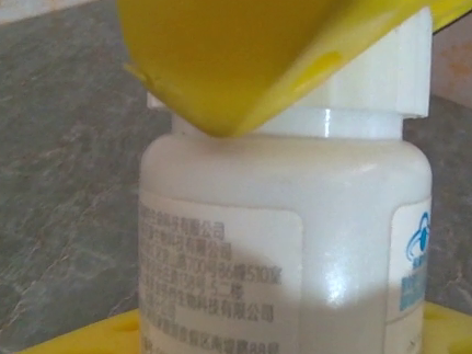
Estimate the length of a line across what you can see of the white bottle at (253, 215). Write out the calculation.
Actual size: about 4.0 cm
Opposite edges: (140, 215), (428, 216)
Apparent size = sqrt((428 - 140)^2 + (216 - 215)^2) = 288 px
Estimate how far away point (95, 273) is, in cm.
25.9
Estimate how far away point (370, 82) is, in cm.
5.4
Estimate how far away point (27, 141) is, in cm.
34.2
